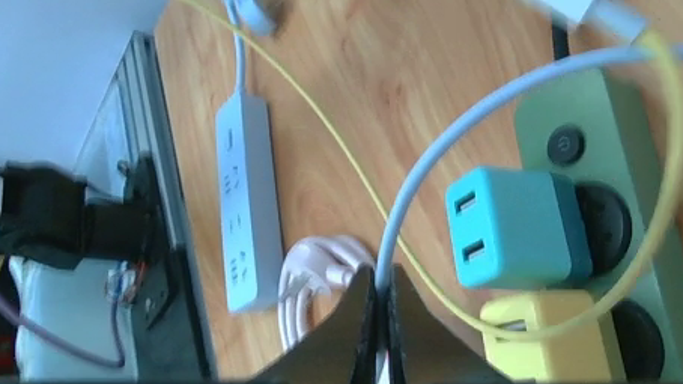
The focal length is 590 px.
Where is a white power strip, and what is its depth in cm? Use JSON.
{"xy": [253, 253], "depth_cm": 41.1}
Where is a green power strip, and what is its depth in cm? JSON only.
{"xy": [581, 125], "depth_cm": 23.1}
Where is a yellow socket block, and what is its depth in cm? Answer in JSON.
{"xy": [581, 356], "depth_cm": 18.4}
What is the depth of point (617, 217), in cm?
21.1
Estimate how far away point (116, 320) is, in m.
0.649
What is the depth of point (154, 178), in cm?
63.2
